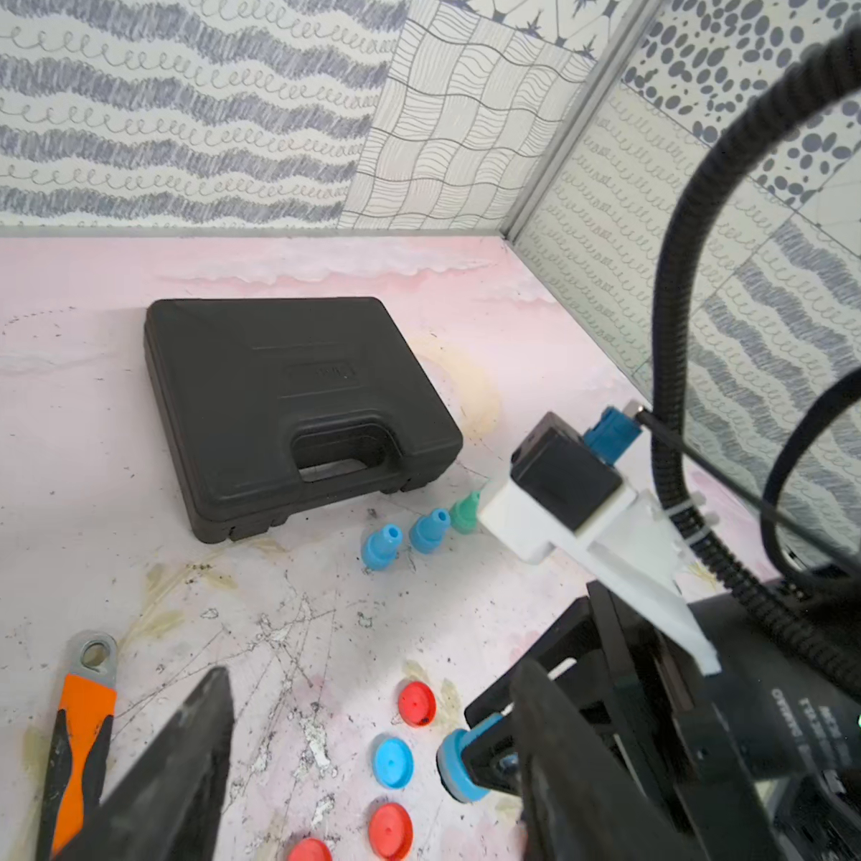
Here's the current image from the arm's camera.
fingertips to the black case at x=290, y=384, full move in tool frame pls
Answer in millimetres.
left by 66 millimeters, down by 63 millimeters, forward by 293 millimeters
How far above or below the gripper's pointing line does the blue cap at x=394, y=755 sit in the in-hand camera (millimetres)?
down by 239 millimeters
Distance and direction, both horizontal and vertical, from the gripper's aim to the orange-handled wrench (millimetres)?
left by 153 millimeters, down by 169 millimeters
